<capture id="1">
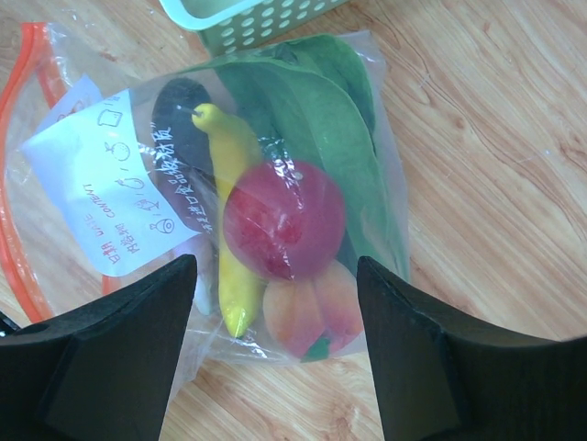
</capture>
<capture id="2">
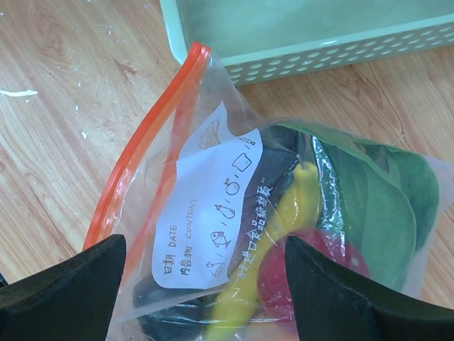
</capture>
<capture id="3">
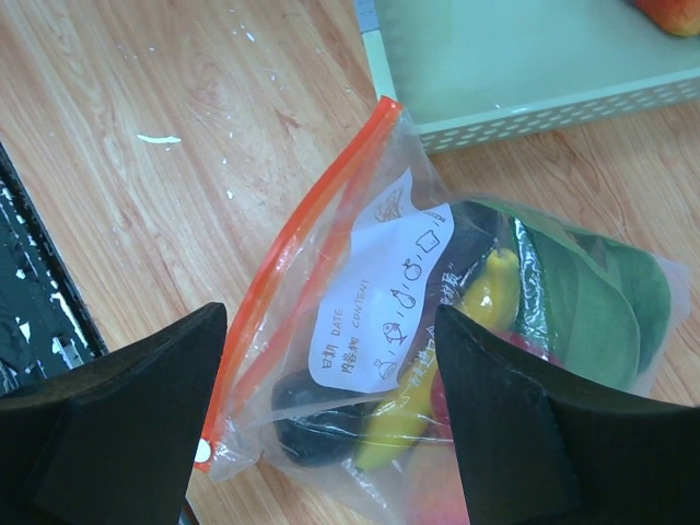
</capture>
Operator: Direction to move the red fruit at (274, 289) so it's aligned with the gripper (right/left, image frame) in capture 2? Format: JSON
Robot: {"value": "left"}
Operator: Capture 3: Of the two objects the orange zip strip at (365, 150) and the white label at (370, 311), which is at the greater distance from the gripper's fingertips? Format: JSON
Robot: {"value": "orange zip strip"}
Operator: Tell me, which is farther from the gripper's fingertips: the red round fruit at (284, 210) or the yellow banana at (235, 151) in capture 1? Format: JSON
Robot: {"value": "yellow banana"}
